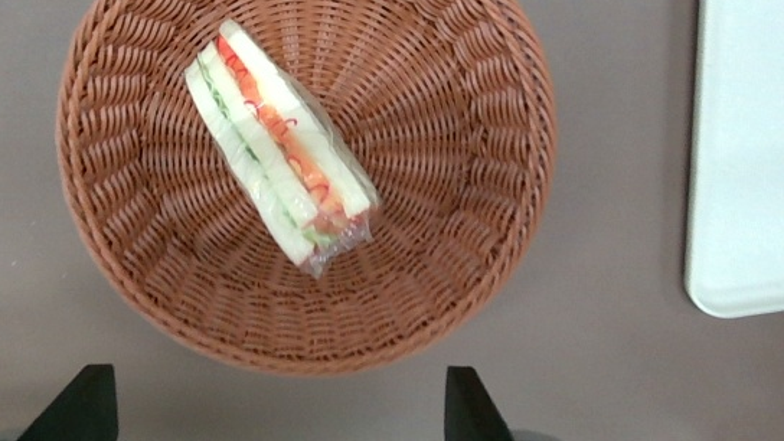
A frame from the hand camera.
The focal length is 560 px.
1. Looking down from my wrist, is the sandwich at (278, 147) off to my left? Write 1 for yes and 0 for no.
1
